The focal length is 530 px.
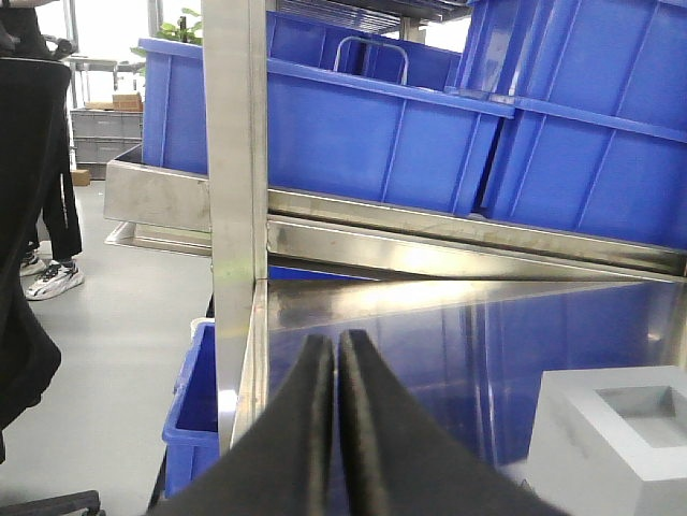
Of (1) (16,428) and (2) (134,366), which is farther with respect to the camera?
(2) (134,366)

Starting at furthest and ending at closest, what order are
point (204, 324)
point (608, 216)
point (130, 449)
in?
point (130, 449), point (204, 324), point (608, 216)

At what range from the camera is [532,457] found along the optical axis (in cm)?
33.1

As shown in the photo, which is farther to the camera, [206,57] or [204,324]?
[204,324]

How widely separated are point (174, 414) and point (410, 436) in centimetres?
84.2

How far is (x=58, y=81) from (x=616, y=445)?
0.764 meters

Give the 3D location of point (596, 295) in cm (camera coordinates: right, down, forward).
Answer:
(31.1, 7.1, 63.0)

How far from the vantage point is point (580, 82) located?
68.9cm

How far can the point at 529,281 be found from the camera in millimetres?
660

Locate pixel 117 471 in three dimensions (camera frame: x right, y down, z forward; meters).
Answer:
(-0.562, 0.620, 1.405)

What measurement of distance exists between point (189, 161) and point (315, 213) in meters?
0.172

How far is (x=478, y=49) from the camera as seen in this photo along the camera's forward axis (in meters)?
0.890

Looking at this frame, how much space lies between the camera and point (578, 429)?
11.32 inches

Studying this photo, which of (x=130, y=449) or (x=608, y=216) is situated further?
(x=130, y=449)

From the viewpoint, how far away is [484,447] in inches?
14.29

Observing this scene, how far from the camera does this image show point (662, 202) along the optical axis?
2.443 feet

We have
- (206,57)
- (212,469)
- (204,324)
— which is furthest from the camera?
(204,324)

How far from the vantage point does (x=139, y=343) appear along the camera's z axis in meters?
2.004

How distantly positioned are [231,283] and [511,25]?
1.736 feet

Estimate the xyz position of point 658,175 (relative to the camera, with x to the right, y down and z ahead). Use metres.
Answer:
(0.446, -0.081, 0.731)

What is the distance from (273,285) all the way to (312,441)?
1.798 feet

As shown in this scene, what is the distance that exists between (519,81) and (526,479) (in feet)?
1.751

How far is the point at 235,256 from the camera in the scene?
2.038 ft
